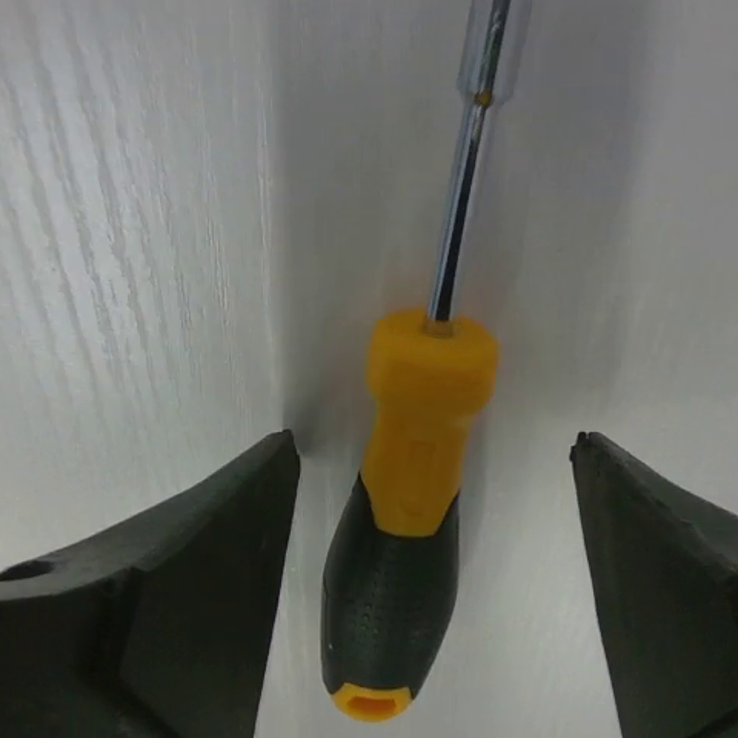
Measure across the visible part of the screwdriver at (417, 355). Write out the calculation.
Actual size ≈ 2.7 cm
Endpoints: (369, 347), (496, 370)
Size in pixels = sqrt((496 - 369)^2 + (370 - 347)^2) = 129 px
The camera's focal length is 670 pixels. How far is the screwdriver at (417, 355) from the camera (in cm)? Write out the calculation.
Depth = focal length * actual size / size in pixels = 670 * 2.7 / 129 = 14.0 cm
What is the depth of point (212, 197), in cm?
12.8
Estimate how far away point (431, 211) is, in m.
0.136
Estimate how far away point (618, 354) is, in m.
0.159
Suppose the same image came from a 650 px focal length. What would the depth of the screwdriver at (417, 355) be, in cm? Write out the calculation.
Depth = focal length * actual size / size in pixels = 650 * 2.7 / 129 = 13.6 cm
